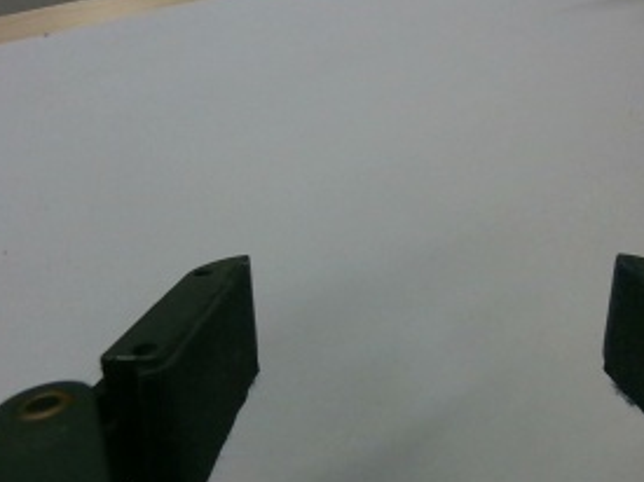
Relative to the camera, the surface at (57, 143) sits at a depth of 25.6 centimetres.
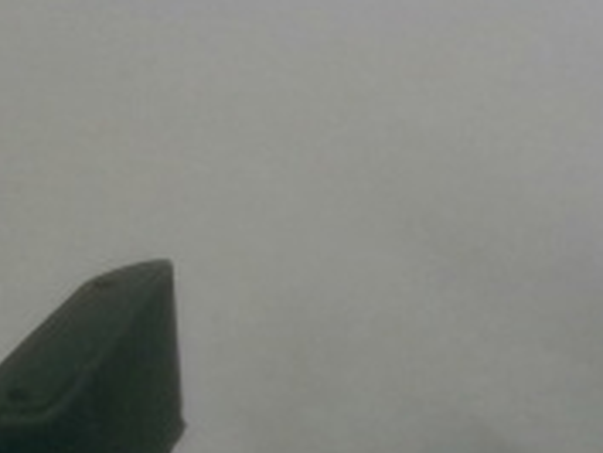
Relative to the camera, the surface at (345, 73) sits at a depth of 20.5 centimetres.
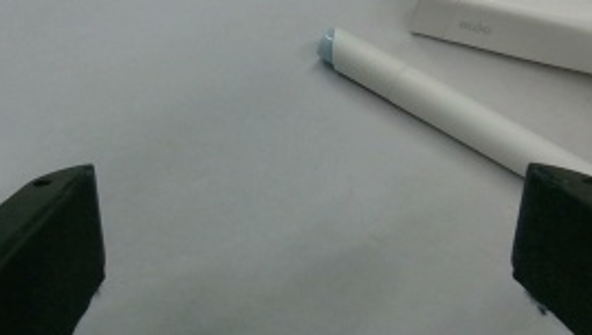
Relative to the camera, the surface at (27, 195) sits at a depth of 7.9 centimetres.
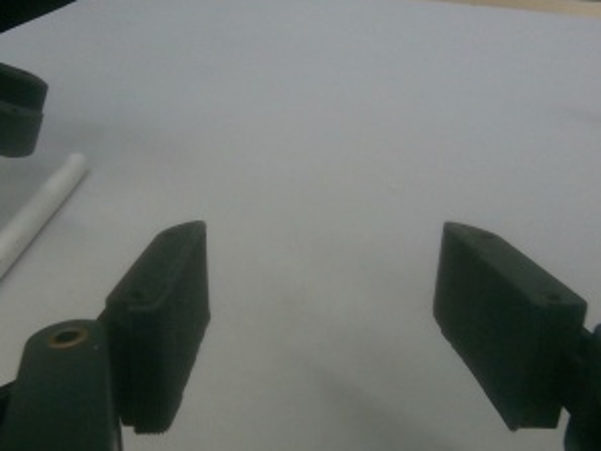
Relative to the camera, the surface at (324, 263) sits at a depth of 18.0 centimetres.
